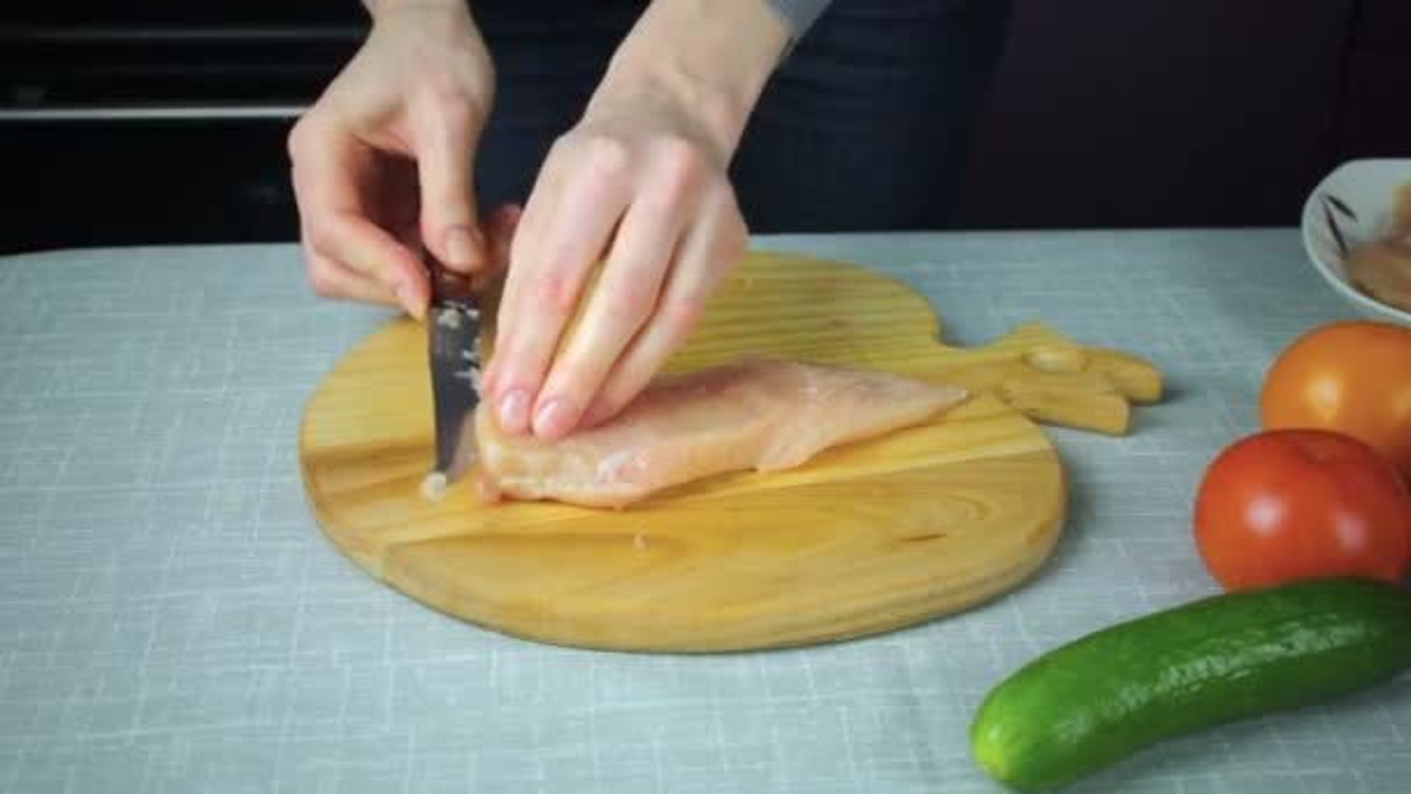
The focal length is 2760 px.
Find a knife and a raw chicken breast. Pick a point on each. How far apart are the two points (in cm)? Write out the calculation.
Knife: at (451, 370), depth: about 108.4 cm
Raw chicken breast: at (706, 432), depth: about 103.9 cm
Difference across the image: about 10.3 cm
Depth difference = 108.4 - 103.9 = 4.5 cm
Total distance = sqrt(difference across the image^2 + depth difference^2) = sqrt(10.3^2 + 4.5^2) = 11.2 cm
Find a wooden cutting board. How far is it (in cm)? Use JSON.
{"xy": [739, 525], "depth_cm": 102.3}
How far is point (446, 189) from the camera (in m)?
1.094
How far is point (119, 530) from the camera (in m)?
1.050
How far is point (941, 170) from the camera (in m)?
1.369
